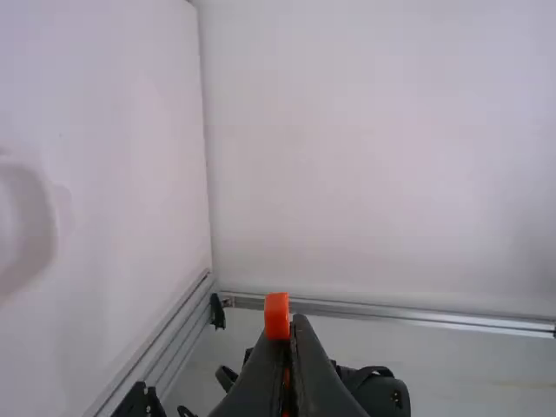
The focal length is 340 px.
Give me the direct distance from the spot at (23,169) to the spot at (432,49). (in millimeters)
824 mm
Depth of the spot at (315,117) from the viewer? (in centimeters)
86.7 cm
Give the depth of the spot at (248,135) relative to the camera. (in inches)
35.6 in
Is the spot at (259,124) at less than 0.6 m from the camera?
no
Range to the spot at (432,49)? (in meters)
0.784 m
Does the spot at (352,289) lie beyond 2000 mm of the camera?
no
